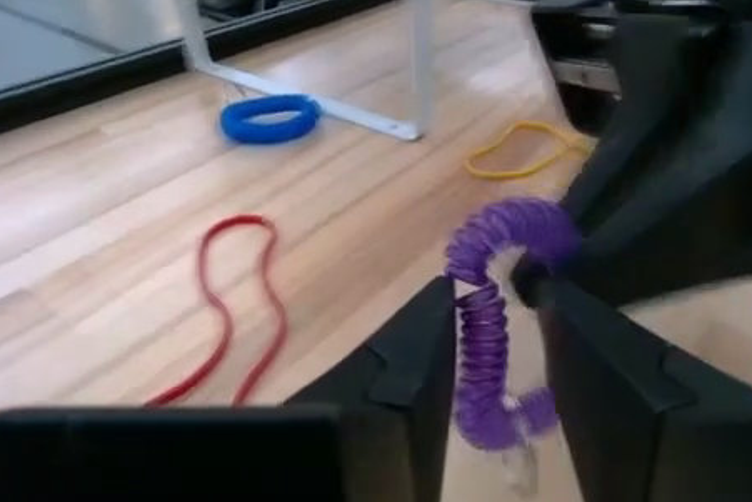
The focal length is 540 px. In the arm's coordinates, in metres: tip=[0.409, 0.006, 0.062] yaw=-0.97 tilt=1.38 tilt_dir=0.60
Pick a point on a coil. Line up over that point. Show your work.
Coil: at (482, 347)
Where the gripper would land: (502, 305)
Error right in the image ≈ -0.004 m
Error up in the image ≈ -0.009 m
Image right, in the arm's axes = (cos(yaw), sin(yaw)) = (cos(-0.97), sin(-0.97)) = (0.565, -0.825)
Image up, in the arm's axes = (-sin(yaw), cos(yaw)) = (0.825, 0.565)
Move = error right * image right + error up * image up = -0.004 * (0.565, -0.825) + (-0.009) * (0.825, 0.565) = (-0.010, -0.002) m
Goal = tip + move = (0.409, 0.006) + (-0.010, -0.002) = (0.399, 0.004) m
Length of the move = sqrt((-0.010)^2 + (-0.002)^2) = 0.010 m
Lined up before the move (within 0.02 m)? 0.010 < 0.02, so yes
